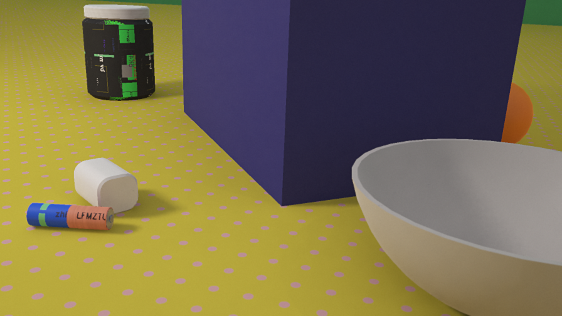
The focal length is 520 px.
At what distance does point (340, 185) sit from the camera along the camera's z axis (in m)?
0.387

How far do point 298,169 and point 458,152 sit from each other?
108 mm

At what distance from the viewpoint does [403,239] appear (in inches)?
8.81

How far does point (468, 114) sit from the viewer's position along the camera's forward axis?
1.362ft

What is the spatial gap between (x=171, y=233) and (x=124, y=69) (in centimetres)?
39.3

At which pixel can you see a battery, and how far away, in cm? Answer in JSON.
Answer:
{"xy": [70, 216], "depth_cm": 31.9}

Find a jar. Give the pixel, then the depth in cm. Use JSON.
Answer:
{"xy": [118, 52], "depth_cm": 65.2}

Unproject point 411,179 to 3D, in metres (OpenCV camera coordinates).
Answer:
(0.083, 0.014, 0.329)

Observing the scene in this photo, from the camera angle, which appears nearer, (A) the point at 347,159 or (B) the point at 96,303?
(B) the point at 96,303

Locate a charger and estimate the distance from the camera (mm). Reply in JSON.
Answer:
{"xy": [106, 185], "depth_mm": 337}

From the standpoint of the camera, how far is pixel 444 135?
41.2cm

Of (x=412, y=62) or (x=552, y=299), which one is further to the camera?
(x=412, y=62)

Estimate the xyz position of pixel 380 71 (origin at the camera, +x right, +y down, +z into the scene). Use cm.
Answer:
(7.1, -6.1, 37.0)

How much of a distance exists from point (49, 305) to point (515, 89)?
0.439 m

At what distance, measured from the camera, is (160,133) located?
0.539m

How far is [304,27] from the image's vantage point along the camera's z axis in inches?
13.26

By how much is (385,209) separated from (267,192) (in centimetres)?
17.6

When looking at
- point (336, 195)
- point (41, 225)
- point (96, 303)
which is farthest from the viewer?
point (336, 195)

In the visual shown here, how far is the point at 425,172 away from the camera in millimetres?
335

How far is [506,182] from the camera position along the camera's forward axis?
335 mm
